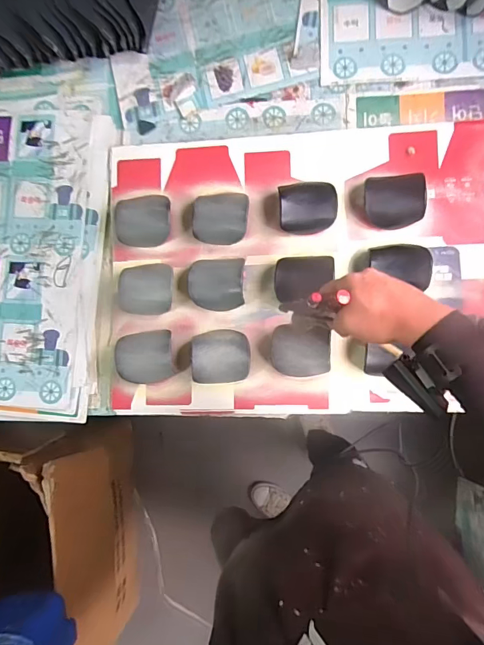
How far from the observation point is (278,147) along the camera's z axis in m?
0.71

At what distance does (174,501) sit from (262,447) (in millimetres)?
399

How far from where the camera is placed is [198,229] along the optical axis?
0.68 metres

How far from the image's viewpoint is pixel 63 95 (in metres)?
0.77

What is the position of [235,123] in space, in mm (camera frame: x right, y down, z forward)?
(-12, -354, 725)

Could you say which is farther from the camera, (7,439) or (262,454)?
(262,454)

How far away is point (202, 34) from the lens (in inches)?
29.85

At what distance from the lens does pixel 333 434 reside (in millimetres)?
1334

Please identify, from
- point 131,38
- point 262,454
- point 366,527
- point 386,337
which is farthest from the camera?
point 262,454

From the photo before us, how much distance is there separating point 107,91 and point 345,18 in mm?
452

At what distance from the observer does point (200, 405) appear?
0.68 meters

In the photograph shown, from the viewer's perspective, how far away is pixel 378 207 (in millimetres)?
647

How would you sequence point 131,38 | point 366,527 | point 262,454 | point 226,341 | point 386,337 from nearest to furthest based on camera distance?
point 386,337 < point 366,527 < point 226,341 < point 131,38 < point 262,454

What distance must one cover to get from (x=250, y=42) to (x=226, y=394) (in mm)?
639

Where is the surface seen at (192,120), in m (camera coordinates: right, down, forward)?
(-0.089, -0.364, 0.734)

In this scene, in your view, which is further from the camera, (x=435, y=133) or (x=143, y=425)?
(x=143, y=425)

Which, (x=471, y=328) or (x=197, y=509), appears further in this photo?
(x=197, y=509)

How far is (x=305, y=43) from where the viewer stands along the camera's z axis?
2.396 feet

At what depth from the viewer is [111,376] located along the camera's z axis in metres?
0.72

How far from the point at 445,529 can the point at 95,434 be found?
122.0 cm

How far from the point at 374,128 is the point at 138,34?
0.44 meters

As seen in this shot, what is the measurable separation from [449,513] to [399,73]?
1.34 m

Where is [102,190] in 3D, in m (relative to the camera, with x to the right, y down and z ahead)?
(-0.250, -0.236, 0.730)
